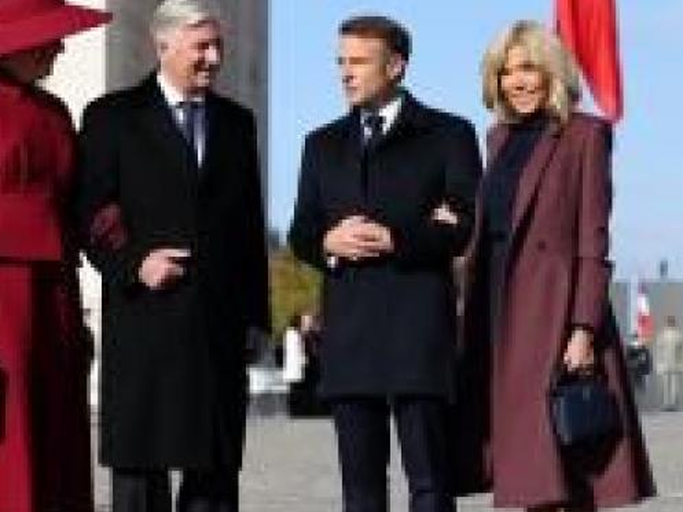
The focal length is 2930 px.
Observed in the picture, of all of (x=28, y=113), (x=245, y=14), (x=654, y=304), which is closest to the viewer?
(x=28, y=113)

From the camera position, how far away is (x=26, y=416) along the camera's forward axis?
28.7 feet

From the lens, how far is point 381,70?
921 centimetres

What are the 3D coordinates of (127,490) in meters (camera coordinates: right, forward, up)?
(-0.66, 8.96, -0.72)

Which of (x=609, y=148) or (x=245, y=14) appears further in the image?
(x=245, y=14)

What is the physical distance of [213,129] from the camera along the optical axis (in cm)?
903

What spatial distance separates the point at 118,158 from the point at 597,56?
12447mm

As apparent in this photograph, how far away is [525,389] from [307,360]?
98.5 feet

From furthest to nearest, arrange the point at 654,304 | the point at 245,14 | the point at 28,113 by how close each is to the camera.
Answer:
the point at 654,304, the point at 245,14, the point at 28,113

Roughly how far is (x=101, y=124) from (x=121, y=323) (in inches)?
24.4

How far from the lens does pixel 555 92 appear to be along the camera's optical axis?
29.8ft

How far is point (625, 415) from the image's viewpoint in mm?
9030

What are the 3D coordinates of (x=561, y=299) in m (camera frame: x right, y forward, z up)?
(0.68, 9.00, -0.14)

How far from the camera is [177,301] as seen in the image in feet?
29.2

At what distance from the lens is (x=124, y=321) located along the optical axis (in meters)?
8.97

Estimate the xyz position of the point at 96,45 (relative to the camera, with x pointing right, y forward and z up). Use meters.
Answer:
(-2.76, 32.96, 2.37)

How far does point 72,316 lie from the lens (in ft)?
29.3

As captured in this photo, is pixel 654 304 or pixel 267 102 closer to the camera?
pixel 267 102

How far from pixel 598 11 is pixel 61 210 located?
12.2m

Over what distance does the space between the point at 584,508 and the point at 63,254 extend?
5.89 feet

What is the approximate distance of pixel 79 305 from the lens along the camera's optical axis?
354 inches

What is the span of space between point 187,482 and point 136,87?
123cm

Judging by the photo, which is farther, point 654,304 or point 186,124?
point 654,304
